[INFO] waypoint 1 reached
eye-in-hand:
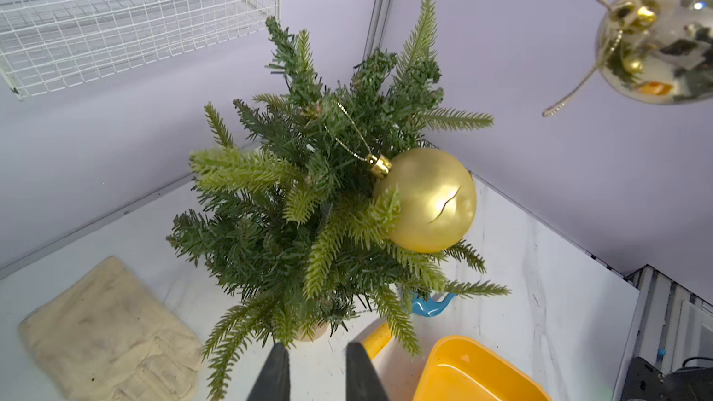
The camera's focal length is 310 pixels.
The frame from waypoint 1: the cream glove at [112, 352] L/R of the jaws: Left.
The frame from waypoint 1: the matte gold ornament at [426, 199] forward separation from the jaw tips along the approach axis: 8 cm.
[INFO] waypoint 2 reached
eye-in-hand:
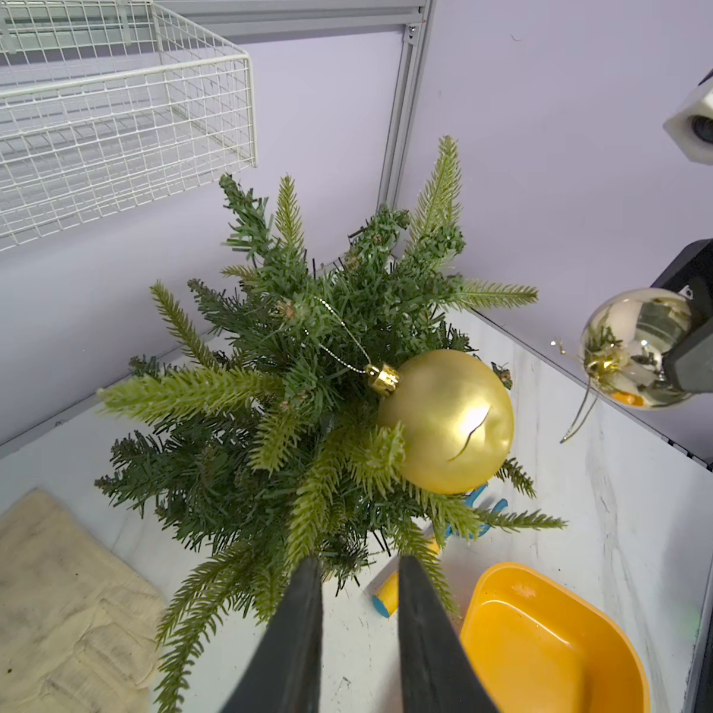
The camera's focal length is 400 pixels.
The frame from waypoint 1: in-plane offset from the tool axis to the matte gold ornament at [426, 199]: Right: 5 cm, then up: 1 cm.
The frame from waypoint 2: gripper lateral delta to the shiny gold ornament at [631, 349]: Right: 13 cm.
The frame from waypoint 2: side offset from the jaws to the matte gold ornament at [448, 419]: Right: 3 cm.
